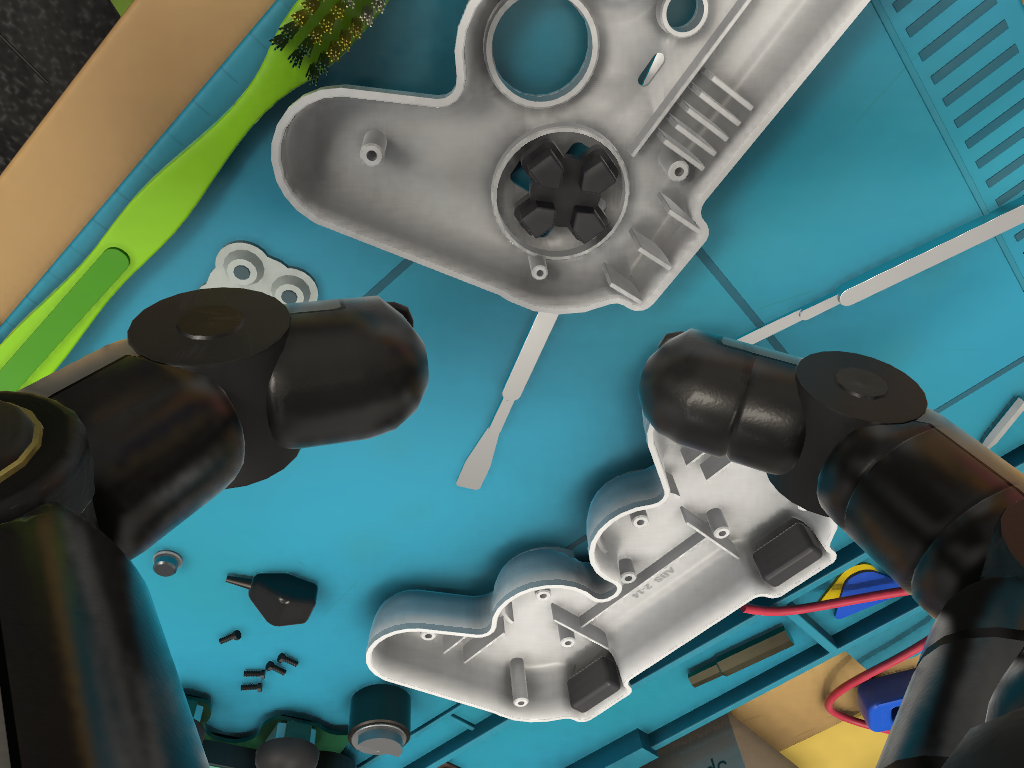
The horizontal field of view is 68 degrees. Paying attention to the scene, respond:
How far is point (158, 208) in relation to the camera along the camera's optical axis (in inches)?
6.94

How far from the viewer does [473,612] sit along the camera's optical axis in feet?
0.859

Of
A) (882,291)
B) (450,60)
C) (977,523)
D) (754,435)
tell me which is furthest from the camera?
(882,291)

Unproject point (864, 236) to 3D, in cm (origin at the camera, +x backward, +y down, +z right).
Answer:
(-20.4, -3.9, 9.4)

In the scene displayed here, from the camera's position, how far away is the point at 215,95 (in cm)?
16.8

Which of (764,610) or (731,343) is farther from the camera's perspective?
(764,610)

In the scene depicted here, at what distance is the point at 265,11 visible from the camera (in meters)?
0.163

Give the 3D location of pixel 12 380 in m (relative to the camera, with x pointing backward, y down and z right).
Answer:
(-0.198, -0.001, -0.130)

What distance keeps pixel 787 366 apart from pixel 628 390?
96mm

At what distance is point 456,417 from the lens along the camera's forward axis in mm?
227

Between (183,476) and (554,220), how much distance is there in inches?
4.25

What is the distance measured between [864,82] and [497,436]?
0.438ft

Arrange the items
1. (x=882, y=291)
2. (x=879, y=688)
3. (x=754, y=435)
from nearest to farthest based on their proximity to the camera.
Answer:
(x=754, y=435) < (x=882, y=291) < (x=879, y=688)

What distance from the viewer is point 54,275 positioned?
0.189 metres

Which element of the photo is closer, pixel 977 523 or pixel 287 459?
pixel 977 523

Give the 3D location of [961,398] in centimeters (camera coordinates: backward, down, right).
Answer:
(-24.0, 0.5, 14.2)

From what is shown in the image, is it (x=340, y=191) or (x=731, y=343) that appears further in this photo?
(x=340, y=191)

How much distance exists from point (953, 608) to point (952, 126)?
0.139 m

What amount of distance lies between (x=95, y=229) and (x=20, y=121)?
0.327 m

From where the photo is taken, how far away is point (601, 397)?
227 mm

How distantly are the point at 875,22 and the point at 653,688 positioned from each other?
0.257m

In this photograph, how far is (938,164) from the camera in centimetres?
19.4

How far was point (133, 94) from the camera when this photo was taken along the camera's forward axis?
0.170 m
